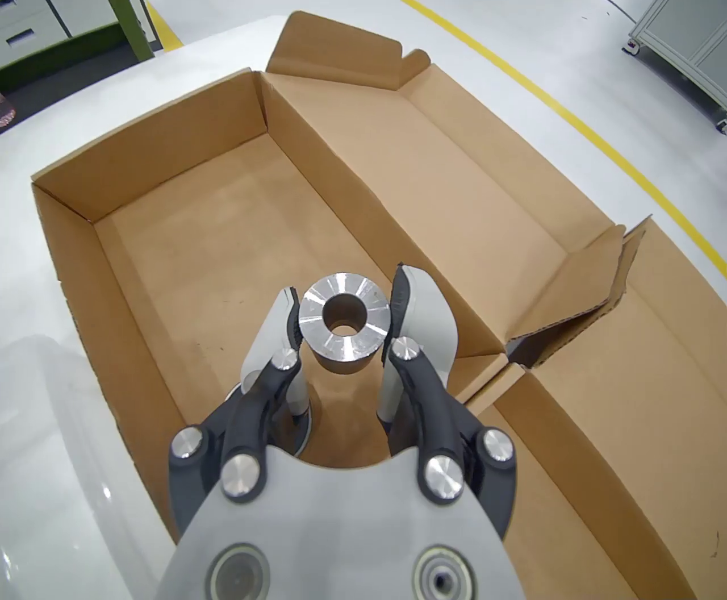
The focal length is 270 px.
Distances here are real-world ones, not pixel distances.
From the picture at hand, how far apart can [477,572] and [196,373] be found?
0.744ft

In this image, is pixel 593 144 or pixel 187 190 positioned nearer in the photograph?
pixel 187 190

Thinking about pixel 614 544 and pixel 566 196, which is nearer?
pixel 614 544

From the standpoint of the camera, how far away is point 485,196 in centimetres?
27.8

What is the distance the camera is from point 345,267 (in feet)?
0.811

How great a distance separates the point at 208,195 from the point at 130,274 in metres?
0.101

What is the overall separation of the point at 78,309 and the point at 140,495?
0.123 m

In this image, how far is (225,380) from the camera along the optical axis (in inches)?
8.41

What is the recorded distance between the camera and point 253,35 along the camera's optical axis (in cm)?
35.7

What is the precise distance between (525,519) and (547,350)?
0.139 meters

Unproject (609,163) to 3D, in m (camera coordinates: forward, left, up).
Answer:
(1.161, -1.205, 0.572)

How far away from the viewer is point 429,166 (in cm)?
25.7

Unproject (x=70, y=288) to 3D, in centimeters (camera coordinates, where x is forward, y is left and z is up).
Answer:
(17.5, 18.9, -0.1)

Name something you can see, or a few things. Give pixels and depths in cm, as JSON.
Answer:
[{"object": "metal bushing", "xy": [373, 313], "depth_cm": 11.5}]

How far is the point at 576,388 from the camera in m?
0.161

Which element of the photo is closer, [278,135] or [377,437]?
[377,437]

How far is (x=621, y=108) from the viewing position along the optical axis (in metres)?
1.301

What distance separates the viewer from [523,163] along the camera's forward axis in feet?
1.006
